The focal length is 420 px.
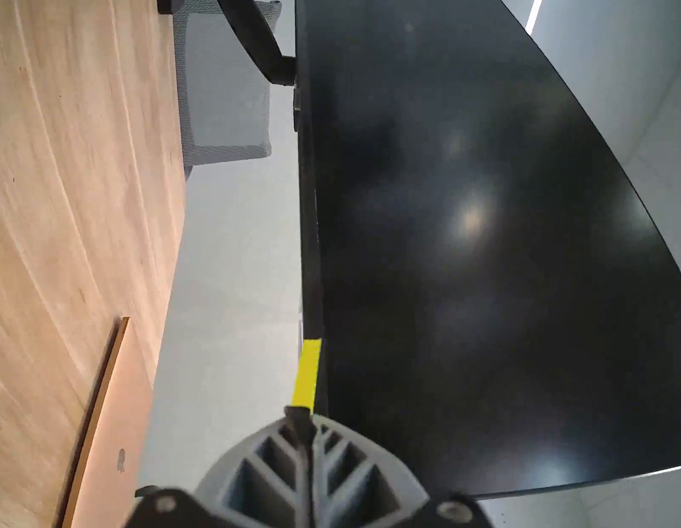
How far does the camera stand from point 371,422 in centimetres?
26.1

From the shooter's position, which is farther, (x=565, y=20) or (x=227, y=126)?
(x=565, y=20)

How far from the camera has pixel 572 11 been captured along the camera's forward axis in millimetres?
1833

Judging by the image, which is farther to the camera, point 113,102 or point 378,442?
point 113,102

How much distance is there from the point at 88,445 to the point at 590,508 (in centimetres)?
301.7

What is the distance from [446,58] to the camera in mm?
549

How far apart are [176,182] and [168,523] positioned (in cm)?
83.6

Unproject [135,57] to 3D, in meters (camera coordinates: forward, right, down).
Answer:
(0.510, -0.262, -0.274)

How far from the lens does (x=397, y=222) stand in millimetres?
369

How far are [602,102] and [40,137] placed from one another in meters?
2.590

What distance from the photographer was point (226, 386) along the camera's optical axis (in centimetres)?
253.7

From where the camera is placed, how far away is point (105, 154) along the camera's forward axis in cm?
43.1

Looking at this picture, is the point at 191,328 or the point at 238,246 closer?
the point at 238,246

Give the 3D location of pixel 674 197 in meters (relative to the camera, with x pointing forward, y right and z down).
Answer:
(2.045, 1.756, -0.374)

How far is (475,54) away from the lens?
0.566m

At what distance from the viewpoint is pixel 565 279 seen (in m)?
0.349

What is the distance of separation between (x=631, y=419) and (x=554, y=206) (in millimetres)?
207

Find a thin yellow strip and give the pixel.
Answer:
(308, 379)
